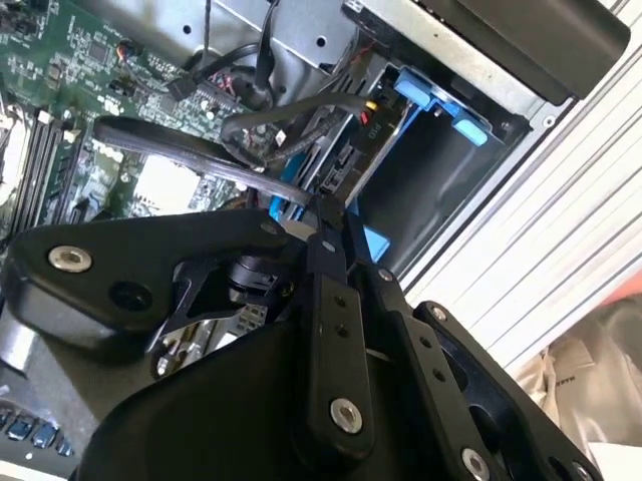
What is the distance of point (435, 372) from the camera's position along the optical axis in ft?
0.271

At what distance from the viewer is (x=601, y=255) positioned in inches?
15.38

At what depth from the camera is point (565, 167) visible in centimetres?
34.6

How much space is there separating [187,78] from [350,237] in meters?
0.210

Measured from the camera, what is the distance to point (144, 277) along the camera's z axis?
0.073 meters

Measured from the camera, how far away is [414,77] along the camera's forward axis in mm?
174

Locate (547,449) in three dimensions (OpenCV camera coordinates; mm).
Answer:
(46, 42, 79)

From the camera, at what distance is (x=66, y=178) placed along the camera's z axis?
1.097ft

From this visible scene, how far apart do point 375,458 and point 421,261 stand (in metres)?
0.148

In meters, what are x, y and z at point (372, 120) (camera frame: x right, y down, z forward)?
(0.024, -0.053, 0.176)

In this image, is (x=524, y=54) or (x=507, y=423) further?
(x=524, y=54)

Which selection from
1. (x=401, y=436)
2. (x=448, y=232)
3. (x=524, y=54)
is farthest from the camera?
(x=448, y=232)

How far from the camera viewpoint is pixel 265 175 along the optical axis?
152 millimetres

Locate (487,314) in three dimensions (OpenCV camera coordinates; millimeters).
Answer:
(183, 81, 432)

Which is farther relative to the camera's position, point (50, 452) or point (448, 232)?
point (50, 452)

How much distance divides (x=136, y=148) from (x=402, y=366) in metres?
0.117

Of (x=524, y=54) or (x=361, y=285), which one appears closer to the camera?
(x=361, y=285)

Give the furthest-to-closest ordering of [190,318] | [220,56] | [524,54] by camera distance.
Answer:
[220,56], [524,54], [190,318]

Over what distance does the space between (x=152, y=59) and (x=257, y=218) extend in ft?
0.814

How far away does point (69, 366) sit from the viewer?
6.2 cm

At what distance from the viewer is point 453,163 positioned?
0.754 feet

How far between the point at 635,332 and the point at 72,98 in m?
0.817
